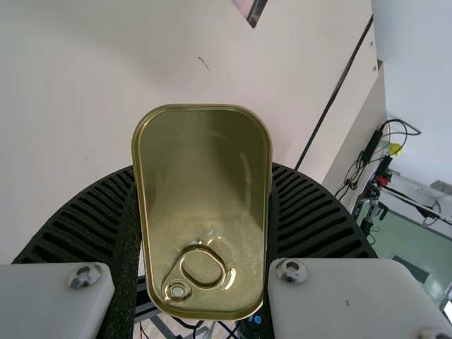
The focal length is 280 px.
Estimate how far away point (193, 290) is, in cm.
11.8
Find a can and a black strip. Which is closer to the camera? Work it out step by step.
Can: at (201, 155), depth ≈ 10.7 cm
Black strip: at (369, 24), depth ≈ 62.7 cm
Comparison: 10.7 < 62.7
Answer: can
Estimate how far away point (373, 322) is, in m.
0.06
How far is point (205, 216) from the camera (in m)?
0.11
